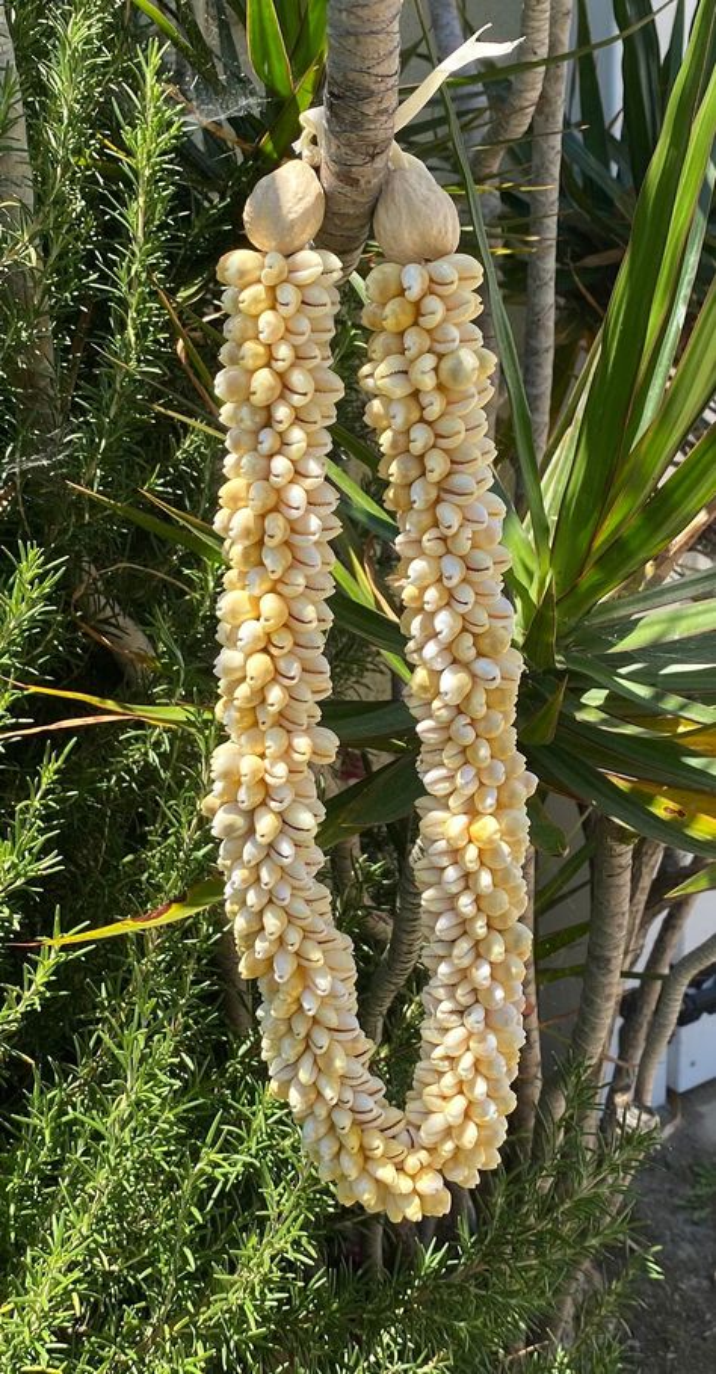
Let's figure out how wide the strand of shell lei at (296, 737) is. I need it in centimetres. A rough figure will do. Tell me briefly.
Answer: 5cm or so.
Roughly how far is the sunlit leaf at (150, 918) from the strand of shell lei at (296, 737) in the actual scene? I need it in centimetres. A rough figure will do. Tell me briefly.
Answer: Just about 20cm.
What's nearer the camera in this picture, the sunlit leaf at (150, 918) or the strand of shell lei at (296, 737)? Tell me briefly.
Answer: The strand of shell lei is the nearer one.
